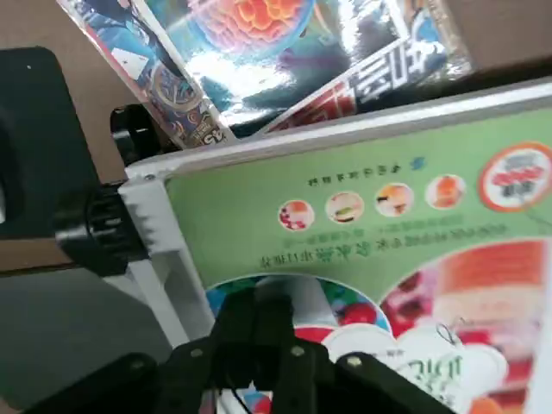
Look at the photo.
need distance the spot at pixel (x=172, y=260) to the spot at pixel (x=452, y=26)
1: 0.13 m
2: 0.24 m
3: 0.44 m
2: 0.24 m
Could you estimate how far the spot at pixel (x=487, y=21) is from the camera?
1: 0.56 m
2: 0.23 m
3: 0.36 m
2: 0.23 m
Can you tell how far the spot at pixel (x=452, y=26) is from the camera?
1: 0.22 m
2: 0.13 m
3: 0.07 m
1: 0.22 m
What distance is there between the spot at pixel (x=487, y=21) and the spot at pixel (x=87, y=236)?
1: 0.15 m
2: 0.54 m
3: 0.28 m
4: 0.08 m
3: 0.28 m
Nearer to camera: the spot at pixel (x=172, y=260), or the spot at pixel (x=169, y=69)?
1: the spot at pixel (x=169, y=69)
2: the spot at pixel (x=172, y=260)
2: the spot at pixel (x=172, y=260)
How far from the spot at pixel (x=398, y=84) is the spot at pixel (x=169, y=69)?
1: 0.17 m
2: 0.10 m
1: 0.17 m
